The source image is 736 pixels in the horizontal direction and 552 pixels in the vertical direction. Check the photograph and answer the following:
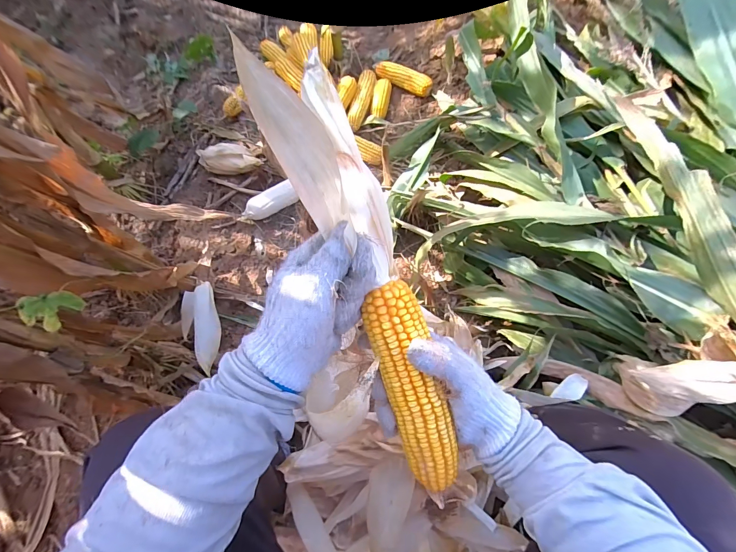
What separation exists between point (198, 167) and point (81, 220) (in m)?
0.416

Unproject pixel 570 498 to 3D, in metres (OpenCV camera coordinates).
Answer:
(0.162, 0.179, 0.278)

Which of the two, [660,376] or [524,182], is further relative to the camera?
[524,182]

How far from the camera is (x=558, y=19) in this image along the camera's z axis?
968 mm

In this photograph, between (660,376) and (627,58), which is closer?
(660,376)

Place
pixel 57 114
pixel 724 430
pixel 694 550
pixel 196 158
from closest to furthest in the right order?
pixel 694 550
pixel 724 430
pixel 57 114
pixel 196 158

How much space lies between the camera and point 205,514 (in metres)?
0.245

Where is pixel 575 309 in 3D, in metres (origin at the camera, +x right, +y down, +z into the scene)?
(0.416, 0.069, 0.702)

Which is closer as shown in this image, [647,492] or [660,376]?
[647,492]

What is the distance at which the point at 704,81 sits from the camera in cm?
75.2

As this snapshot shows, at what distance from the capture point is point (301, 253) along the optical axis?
278mm

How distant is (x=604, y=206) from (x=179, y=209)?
80.9 centimetres

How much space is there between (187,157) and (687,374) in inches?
48.56

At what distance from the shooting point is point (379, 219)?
0.974 ft

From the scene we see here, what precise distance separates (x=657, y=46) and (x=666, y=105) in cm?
18.7

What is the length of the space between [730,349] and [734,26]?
685mm

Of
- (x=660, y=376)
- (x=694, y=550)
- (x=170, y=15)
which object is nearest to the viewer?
(x=694, y=550)

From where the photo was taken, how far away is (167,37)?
1190mm

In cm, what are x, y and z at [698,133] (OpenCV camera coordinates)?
(73.9, -31.9, 78.8)

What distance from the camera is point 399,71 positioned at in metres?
1.022

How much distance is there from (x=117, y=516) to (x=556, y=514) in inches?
12.80

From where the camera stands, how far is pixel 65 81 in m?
0.815

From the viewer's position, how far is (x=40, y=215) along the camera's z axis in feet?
1.918
